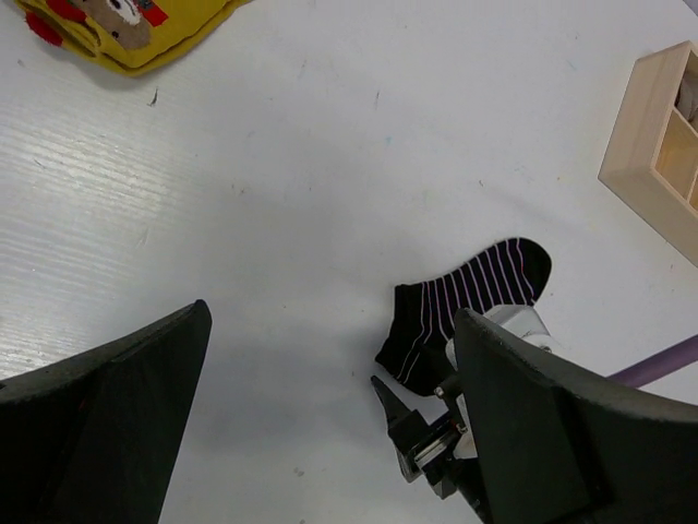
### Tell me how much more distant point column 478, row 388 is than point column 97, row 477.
3.8 cm

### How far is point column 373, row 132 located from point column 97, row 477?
30.5 cm

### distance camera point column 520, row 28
40.9 cm

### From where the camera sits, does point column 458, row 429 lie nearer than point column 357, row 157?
Yes

